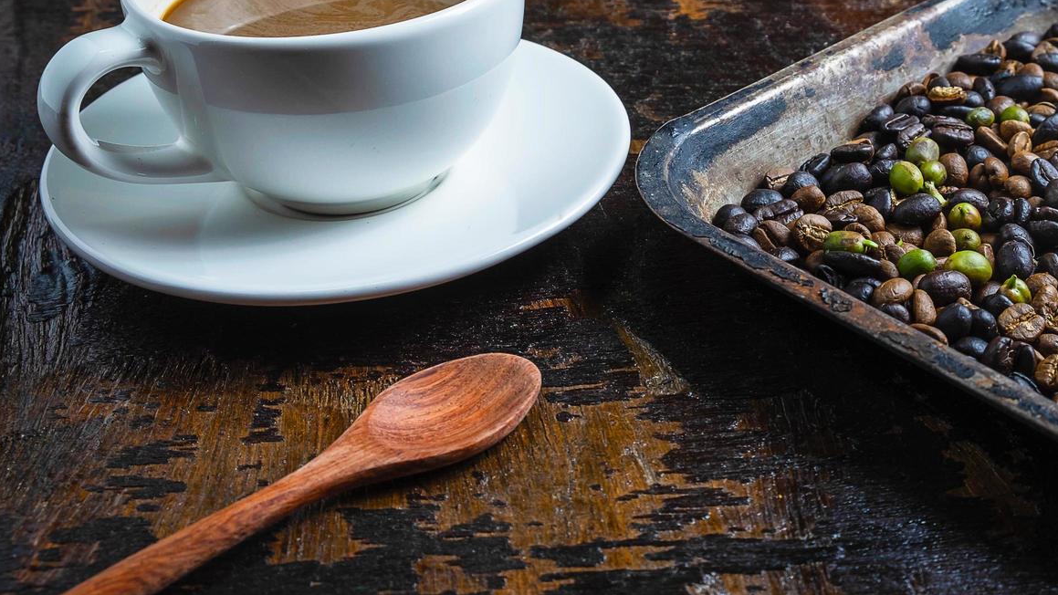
the cup handle at column 105, row 152 width across: 31 mm
depth at the white ceramic cup rim at column 325, row 39: 407 mm
